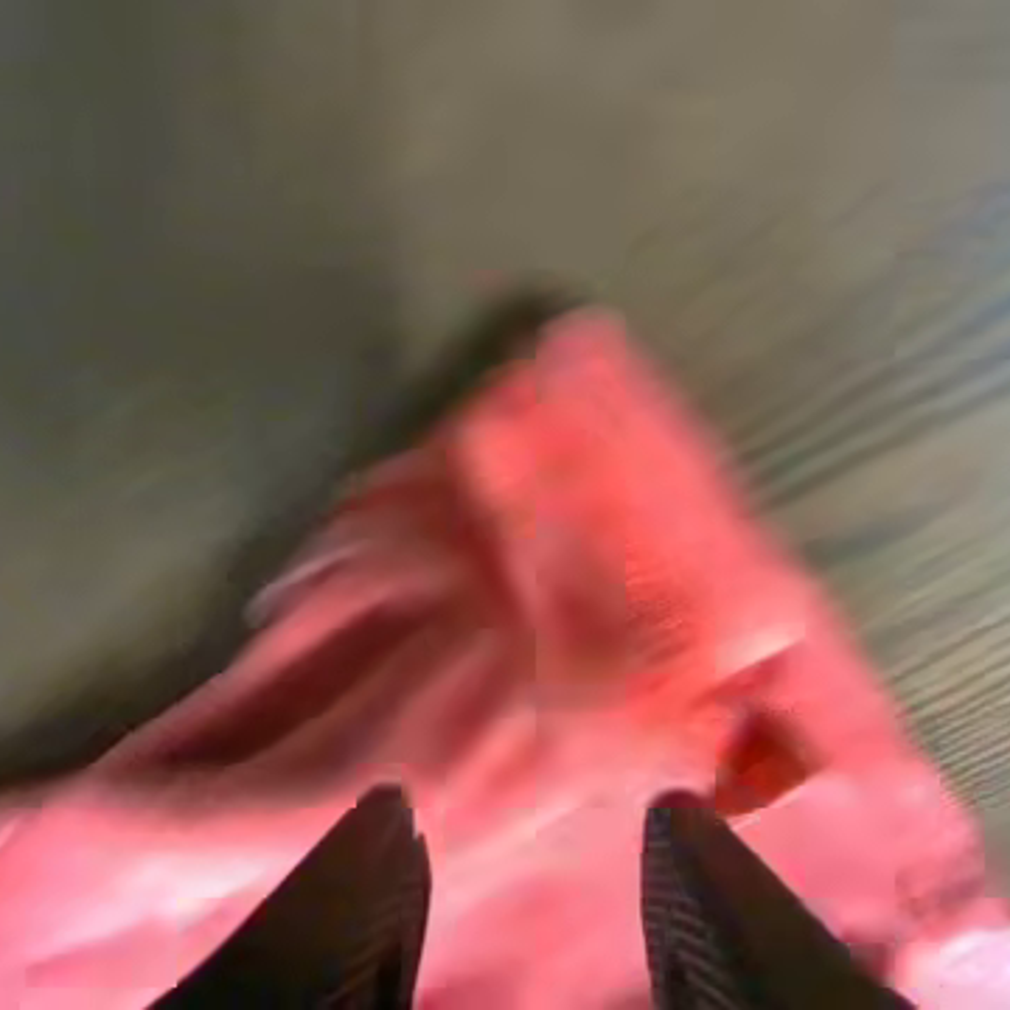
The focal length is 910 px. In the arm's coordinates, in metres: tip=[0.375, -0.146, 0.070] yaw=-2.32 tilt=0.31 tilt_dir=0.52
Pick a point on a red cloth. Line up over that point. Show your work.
Red cloth: at (652, 688)
Spot straight below the gripper: (647, 576)
Gap right in the image ~ 0.001 m
Gap up in the image ~ -0.021 m
Image right, in the arm's axes = (cos(yaw), sin(yaw)) = (cos(-2.32), sin(-2.32)) = (-0.681, -0.732)
Image up, in the arm's axes = (-sin(yaw), cos(yaw)) = (0.732, -0.681)
Move = gap right * image right + gap up * image up = 0.001 * (-0.681, -0.732) + (-0.021) * (0.732, -0.681) = (-0.016, 0.014) m
Target = tip + move = (0.375, -0.146) + (-0.016, 0.014) = (0.359, -0.132) m
Length of the move = sqrt((-0.016)**2 + 0.014**2) = 0.021 m
Lined up already (within 0.02 m)? 0.021 >= 0.02, so no
